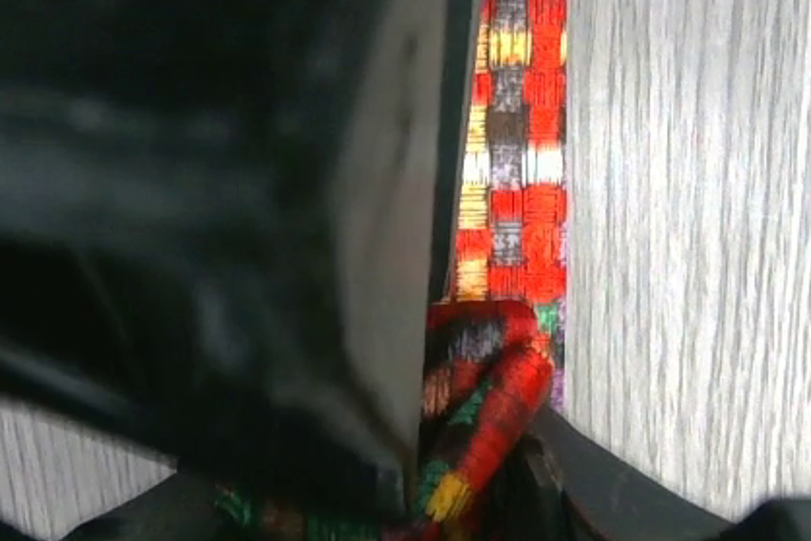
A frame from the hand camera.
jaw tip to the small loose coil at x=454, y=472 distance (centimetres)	4.6
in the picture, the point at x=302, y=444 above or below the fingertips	below
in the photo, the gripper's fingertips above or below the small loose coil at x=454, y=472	above
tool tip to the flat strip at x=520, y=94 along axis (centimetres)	2.2
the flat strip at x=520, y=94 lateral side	right
